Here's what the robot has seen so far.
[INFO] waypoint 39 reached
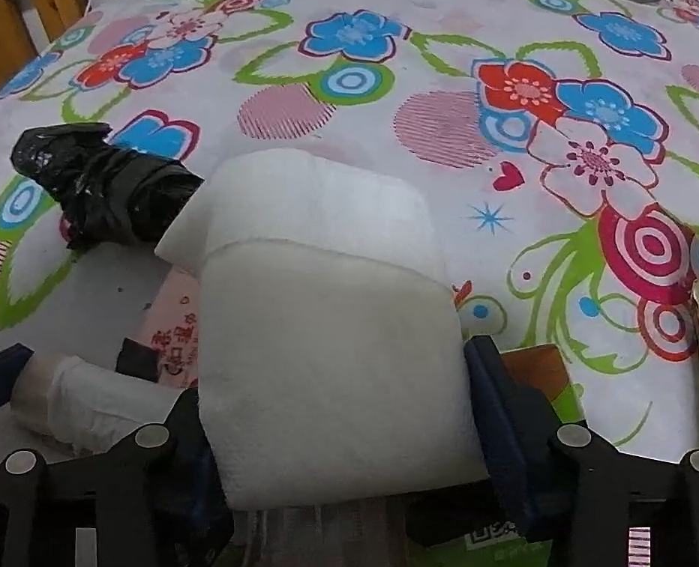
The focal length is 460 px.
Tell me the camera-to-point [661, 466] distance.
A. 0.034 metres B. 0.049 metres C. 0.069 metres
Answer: C
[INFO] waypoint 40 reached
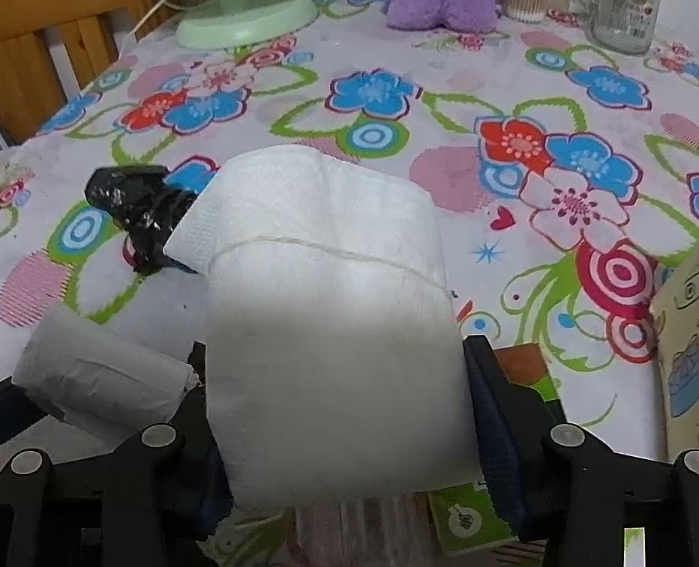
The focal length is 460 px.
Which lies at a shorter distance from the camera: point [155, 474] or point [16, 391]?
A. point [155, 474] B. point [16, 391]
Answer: A
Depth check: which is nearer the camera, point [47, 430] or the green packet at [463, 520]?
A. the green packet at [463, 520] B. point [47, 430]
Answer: A
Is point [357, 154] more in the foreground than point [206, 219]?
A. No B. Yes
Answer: A
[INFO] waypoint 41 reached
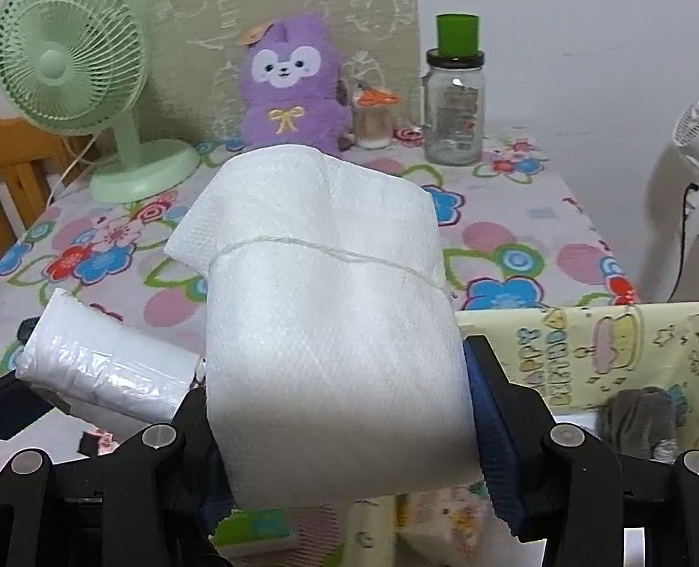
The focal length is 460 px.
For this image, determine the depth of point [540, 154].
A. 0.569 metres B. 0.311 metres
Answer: A
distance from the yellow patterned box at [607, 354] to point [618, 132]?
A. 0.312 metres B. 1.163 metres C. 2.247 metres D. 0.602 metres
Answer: D
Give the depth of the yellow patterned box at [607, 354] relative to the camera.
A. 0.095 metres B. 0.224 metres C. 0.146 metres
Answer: B
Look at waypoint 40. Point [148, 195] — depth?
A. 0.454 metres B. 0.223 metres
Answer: B
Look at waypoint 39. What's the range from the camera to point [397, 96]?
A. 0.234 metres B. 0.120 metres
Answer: A
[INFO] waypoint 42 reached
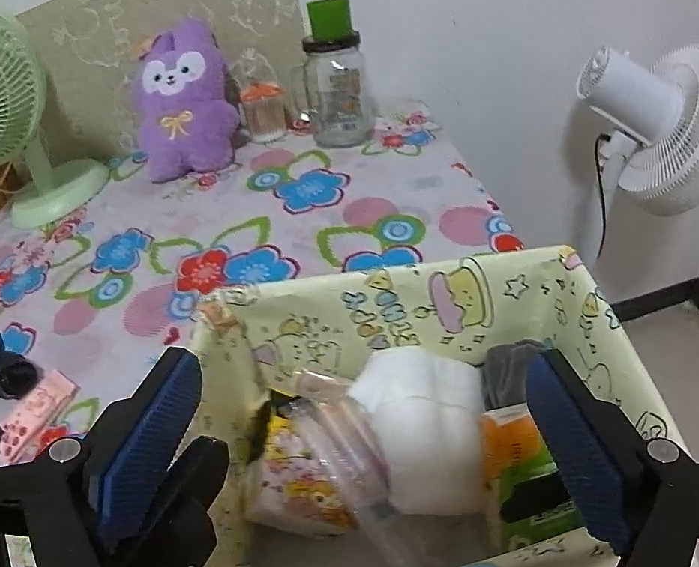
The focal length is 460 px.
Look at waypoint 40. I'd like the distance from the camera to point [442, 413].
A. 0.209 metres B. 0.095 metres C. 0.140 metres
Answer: B
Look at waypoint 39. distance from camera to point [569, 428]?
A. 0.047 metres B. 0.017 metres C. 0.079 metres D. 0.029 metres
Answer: C
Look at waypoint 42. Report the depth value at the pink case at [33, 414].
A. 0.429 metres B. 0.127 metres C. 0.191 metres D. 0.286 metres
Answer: D
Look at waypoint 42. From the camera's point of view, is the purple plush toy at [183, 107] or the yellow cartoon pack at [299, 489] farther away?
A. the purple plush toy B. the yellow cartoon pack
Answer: A
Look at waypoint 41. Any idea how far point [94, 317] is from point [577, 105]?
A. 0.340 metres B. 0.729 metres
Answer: B
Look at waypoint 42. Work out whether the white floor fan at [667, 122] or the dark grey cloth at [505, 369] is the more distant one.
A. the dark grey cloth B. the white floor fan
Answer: B
